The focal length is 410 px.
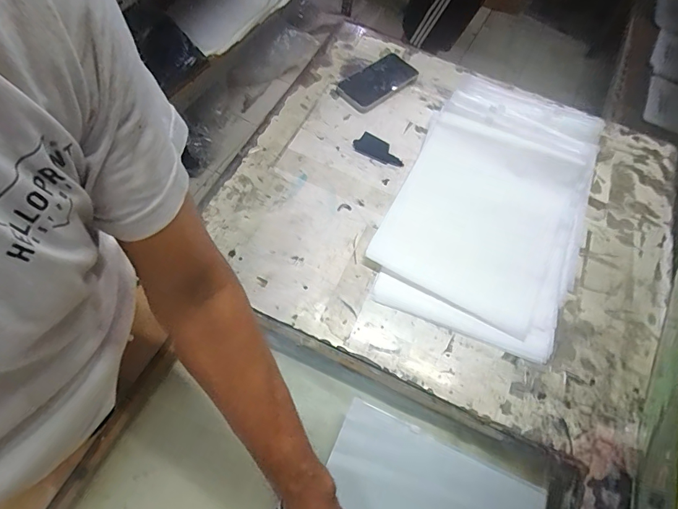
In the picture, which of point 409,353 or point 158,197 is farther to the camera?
point 409,353

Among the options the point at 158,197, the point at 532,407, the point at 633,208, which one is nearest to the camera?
the point at 158,197

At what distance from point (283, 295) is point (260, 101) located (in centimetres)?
135.1

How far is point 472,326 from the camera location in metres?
0.574

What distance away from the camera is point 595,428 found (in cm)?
52.4

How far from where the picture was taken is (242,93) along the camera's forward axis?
166.6cm

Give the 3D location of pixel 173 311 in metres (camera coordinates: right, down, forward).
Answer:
(-0.146, 0.051, 0.362)

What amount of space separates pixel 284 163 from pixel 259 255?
0.167 metres

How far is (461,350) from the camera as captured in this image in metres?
0.559

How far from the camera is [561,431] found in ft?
1.704

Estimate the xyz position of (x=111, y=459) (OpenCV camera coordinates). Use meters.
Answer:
(-0.269, 0.243, 0.486)

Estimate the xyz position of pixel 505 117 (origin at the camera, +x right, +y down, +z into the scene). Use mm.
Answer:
(284, -234, 702)

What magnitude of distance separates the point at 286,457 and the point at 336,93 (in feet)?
2.013

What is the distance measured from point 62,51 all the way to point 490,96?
70.4 cm

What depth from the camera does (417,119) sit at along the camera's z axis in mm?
737

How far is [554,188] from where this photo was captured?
0.673m

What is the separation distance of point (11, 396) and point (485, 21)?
2.470m

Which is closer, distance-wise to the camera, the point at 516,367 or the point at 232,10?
the point at 516,367

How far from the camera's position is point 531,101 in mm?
759

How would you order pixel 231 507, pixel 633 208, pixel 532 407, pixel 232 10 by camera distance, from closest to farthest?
pixel 231 507 → pixel 532 407 → pixel 633 208 → pixel 232 10

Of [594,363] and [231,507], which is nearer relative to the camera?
[231,507]

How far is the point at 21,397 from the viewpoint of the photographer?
0.894 ft

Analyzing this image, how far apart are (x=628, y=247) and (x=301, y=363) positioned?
0.549 metres
